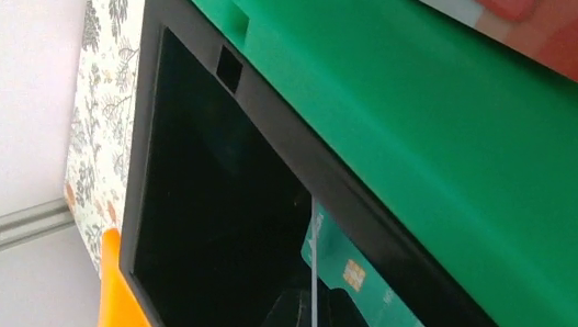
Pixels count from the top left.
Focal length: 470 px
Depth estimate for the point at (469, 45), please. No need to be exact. 9 centimetres
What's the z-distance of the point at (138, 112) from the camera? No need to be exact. 13 centimetres
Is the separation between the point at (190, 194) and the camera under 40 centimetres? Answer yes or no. yes
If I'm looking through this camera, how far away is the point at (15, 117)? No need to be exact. 44 centimetres
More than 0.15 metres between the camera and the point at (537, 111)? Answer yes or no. no
